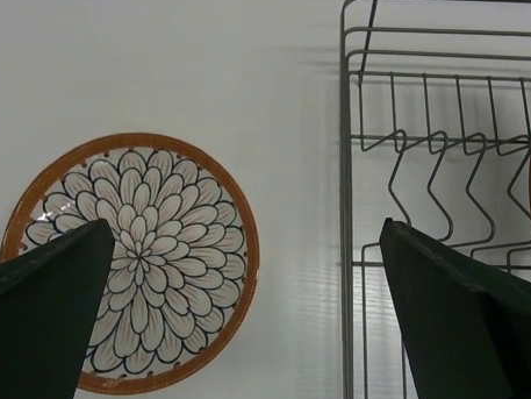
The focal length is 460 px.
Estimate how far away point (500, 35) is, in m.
0.45
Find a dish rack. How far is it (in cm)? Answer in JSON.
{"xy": [447, 71], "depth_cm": 44.0}
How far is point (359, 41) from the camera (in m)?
0.45
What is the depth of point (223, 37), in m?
0.45
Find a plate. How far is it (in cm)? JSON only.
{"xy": [179, 292], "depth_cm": 37.8}
